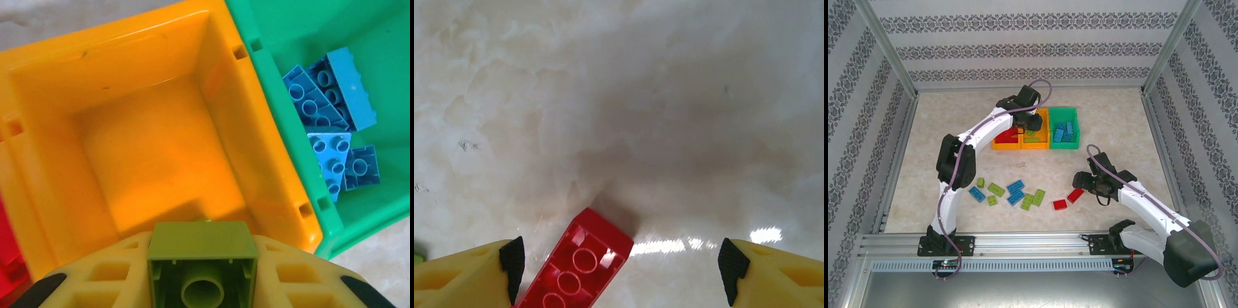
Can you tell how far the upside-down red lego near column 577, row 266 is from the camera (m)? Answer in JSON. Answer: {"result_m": 0.124}
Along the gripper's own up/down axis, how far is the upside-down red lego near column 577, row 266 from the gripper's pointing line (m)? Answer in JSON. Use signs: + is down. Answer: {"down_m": 0.031}
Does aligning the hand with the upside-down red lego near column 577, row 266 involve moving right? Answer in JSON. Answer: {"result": false}
